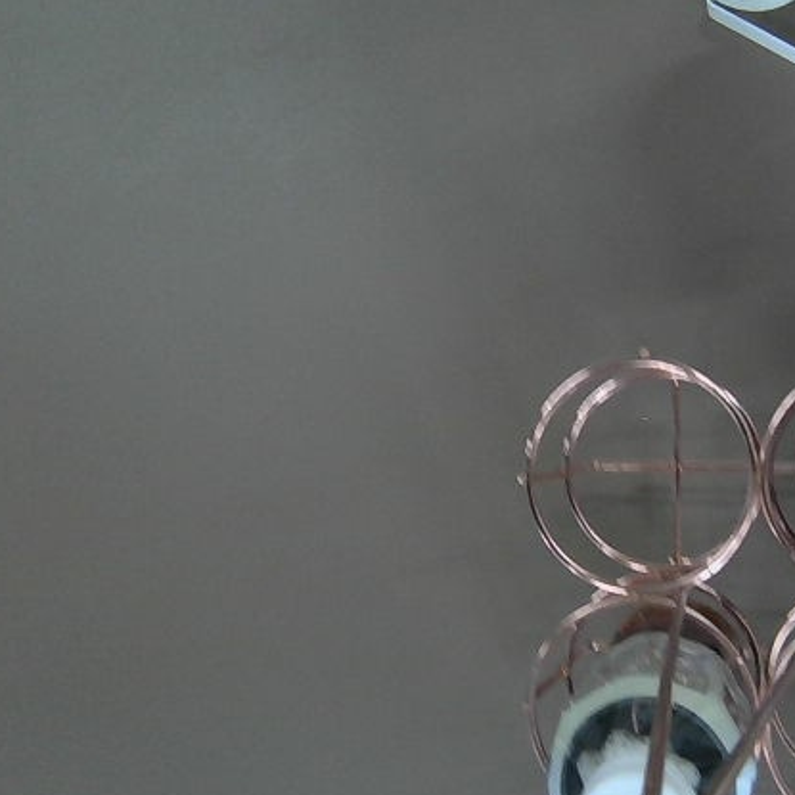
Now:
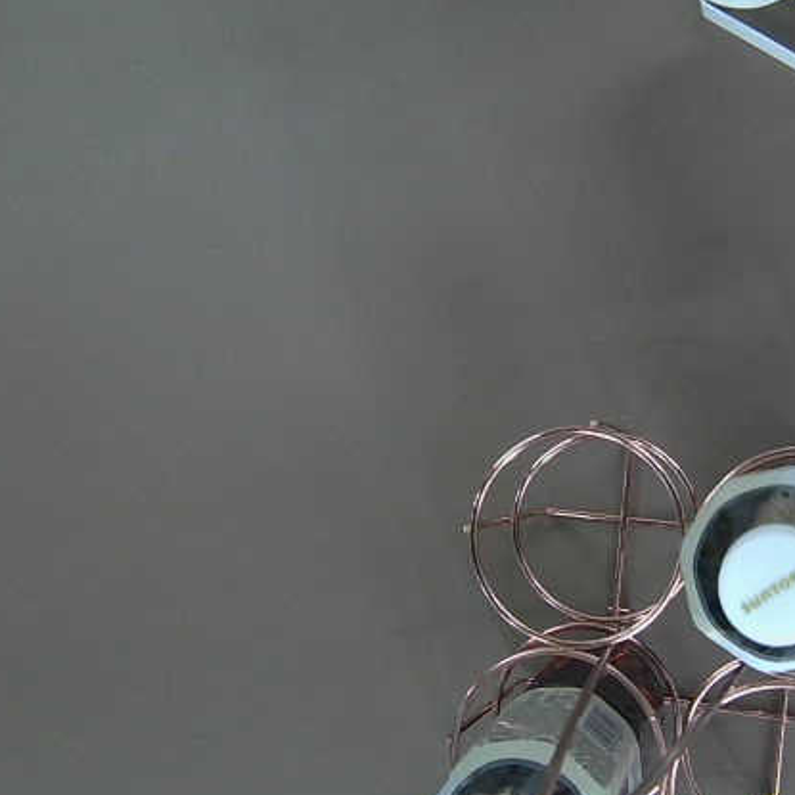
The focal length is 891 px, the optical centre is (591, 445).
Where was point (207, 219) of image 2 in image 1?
[221, 231]
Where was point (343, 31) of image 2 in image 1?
[353, 41]
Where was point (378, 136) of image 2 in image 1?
[391, 145]
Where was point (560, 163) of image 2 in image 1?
[574, 167]
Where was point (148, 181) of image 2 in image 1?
[160, 194]
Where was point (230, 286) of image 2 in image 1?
[247, 298]
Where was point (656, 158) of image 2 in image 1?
[669, 159]
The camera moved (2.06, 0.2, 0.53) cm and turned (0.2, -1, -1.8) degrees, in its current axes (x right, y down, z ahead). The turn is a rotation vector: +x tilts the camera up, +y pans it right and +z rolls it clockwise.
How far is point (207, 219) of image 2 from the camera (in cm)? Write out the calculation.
Match in image 1: (221, 231)
Lens distortion: small
With the camera's turn undone = (221, 231) rotated by (-0.2, 1, 1.8) degrees = (246, 225)
Shift in x = 246 − 207 = 39 px
Pixels from centre = 246 − 591 = -345 px
Depth = (focal length × move right − pixels from centre × move ahead) / shift = (891 × 2.06 − (-345) × 0.53) / 39 = (1835.46 − (-182.85)) / 39 = 2018.31 / 39 = 51.8 cm
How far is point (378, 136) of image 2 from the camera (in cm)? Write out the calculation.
Match in image 1: (391, 145)
Lens distortion: small
With the camera's turn undone = (391, 145) rotated by (-0.2, 1, 1.8) degrees = (417, 144)
Shift in x = 417 − 378 = 39 px
Pixels from centre = 417 − 591 = -174 px
Depth = (focal length × move right − pixels from centre × move ahead) / shift = (891 × 2.06 − (-174) × 0.53) / 39 = (1835.46 − (-92.22)) / 39 = 1927.68 / 39 = 49.4 cm
